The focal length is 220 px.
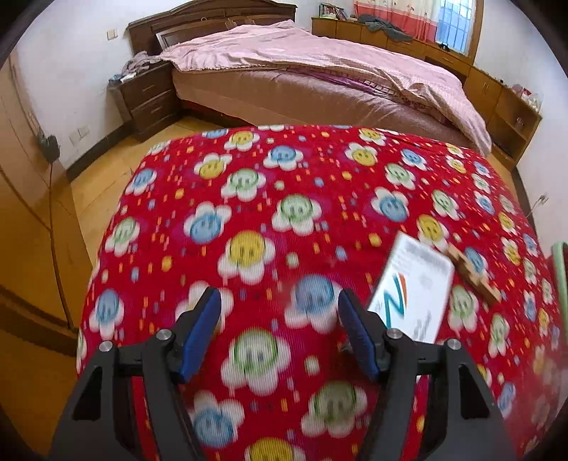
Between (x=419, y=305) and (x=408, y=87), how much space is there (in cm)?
79.4

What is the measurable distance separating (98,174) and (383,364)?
1813 millimetres

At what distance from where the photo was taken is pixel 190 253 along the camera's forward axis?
153mm

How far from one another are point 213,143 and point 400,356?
261mm

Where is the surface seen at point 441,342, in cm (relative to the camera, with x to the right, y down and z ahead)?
(11.3, 7.6, 10.9)

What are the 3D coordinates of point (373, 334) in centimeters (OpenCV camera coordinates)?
(3.6, 3.9, 7.4)

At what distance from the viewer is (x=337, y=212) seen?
174 millimetres

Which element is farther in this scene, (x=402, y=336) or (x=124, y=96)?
(x=124, y=96)

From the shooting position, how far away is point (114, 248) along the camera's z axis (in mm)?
154

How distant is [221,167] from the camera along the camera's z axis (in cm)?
20.8

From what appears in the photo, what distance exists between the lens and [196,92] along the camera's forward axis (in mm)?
1115

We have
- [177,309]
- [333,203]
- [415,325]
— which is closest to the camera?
[415,325]

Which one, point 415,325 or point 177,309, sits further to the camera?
point 177,309

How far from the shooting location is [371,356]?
6.5 cm

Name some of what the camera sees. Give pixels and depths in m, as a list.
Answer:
- box (414, 287): 0.114 m

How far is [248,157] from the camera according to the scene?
216 mm

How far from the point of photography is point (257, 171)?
203 mm

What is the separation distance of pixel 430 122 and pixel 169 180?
0.789m
